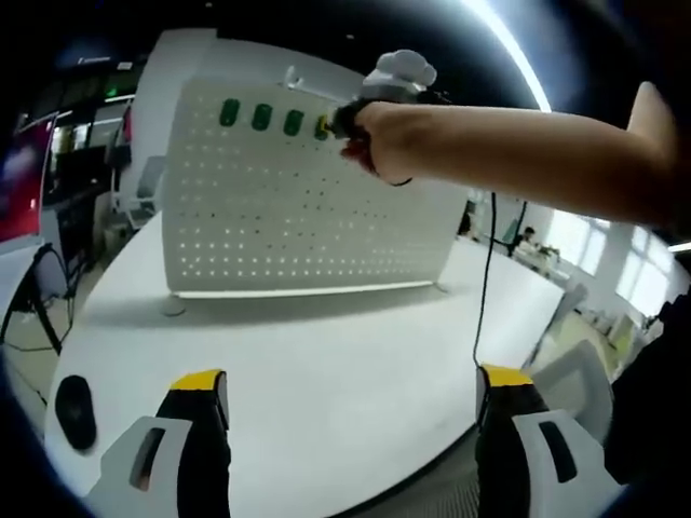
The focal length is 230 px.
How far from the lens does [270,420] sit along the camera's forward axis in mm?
199

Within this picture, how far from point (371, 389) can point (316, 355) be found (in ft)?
0.308

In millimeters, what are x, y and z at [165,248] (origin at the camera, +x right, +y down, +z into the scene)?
(-300, -25, 288)

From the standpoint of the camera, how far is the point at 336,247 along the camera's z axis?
454 millimetres

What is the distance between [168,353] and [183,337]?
1.55 inches

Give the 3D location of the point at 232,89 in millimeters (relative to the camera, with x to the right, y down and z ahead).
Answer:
(-172, -260, 234)

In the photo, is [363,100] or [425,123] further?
[363,100]

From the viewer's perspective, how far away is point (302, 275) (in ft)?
1.459

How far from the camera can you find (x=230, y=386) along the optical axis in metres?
0.222

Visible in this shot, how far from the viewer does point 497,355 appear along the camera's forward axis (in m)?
0.386

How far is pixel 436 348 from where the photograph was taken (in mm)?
387

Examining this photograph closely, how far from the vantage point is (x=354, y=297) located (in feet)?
1.640

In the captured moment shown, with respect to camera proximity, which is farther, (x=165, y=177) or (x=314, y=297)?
(x=314, y=297)

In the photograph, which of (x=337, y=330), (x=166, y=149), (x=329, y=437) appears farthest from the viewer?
(x=337, y=330)

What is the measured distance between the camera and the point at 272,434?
0.602 ft

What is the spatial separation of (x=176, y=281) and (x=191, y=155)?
212 millimetres

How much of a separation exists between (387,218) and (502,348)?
0.403 meters

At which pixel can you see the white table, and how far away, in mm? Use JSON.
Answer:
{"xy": [324, 356], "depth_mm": 318}
